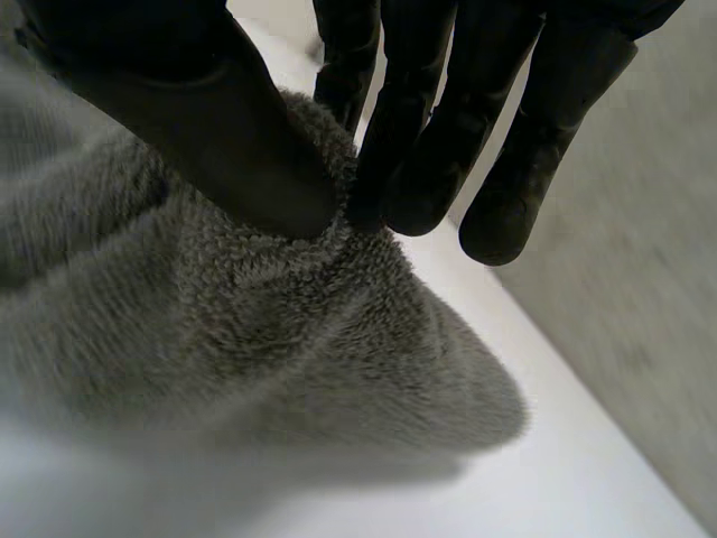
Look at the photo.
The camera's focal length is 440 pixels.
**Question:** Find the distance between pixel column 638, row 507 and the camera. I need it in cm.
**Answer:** 43.2 centimetres

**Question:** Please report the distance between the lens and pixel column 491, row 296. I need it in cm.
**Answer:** 57.7 centimetres

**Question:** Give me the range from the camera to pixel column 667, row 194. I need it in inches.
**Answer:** 20.3 inches

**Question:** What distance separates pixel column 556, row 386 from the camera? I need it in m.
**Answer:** 0.508 metres

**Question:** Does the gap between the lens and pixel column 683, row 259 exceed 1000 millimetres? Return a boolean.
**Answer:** false

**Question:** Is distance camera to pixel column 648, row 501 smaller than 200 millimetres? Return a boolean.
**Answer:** false

